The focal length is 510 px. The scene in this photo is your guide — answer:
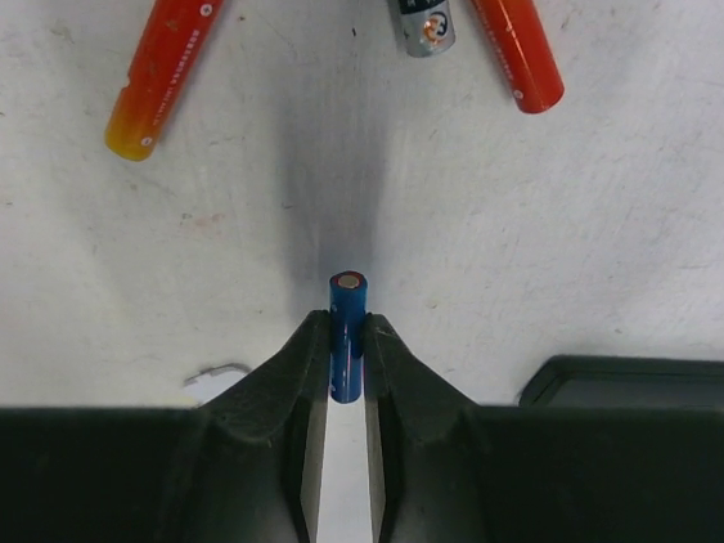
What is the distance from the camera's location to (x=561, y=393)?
19.8cm

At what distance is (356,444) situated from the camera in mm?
241

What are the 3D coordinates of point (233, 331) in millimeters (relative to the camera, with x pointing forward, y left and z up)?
(168, 43, -20)

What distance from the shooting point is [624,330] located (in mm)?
189

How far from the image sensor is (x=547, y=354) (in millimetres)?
197

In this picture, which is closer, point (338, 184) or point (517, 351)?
point (338, 184)

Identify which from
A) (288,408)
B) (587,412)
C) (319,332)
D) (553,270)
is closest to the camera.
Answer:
(587,412)

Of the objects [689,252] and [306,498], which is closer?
[306,498]

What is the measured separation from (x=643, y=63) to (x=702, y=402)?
165 mm

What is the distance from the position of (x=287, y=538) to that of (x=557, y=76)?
9.8 centimetres

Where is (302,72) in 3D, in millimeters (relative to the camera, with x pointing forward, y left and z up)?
(105, 12, 42)

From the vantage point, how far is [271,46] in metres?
0.10

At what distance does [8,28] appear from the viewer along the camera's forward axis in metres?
0.09

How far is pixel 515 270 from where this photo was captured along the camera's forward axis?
0.16 metres

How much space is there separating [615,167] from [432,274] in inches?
2.28

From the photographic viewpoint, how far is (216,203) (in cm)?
12.8

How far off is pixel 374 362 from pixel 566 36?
79 mm

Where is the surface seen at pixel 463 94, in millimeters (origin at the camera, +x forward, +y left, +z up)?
(112, -23, 39)

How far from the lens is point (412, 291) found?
16.1cm

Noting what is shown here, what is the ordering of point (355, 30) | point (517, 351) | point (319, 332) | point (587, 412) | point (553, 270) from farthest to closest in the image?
point (517, 351)
point (553, 270)
point (319, 332)
point (355, 30)
point (587, 412)

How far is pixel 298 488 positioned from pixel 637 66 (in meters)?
0.11

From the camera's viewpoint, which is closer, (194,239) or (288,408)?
(288,408)

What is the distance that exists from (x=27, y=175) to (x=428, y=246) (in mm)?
104
